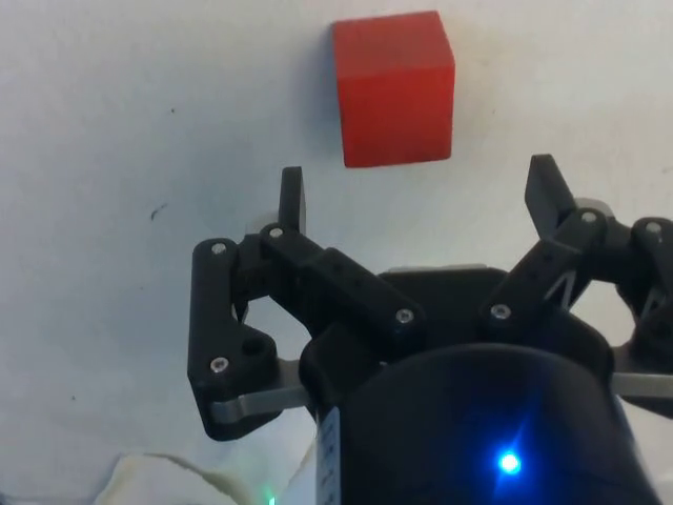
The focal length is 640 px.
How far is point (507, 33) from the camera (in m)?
0.305
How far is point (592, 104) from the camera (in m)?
0.334
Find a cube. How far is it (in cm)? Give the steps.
Location: (393, 60)
Endpoints: (339, 94), (454, 84)
Apparent span = √((454 - 339)² + (94 - 84)²) = 115 px
Real span ≈ 4.8 cm
Distance from the camera = focal length × real span / apparent span = 640 × 4.8 / 115 = 26.7 cm
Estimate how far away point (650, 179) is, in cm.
37.0
